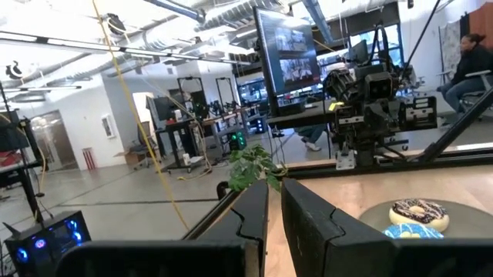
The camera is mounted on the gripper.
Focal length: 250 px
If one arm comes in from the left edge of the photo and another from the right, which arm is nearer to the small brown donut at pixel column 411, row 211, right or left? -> right
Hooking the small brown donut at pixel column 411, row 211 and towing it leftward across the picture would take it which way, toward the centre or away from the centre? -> toward the centre
